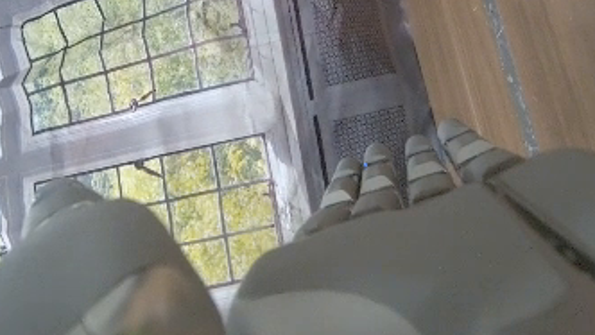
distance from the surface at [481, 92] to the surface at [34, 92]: 59.0cm
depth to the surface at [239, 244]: 51.7cm
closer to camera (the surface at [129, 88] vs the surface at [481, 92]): the surface at [481, 92]
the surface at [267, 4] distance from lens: 49.4cm
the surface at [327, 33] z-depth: 49.8cm
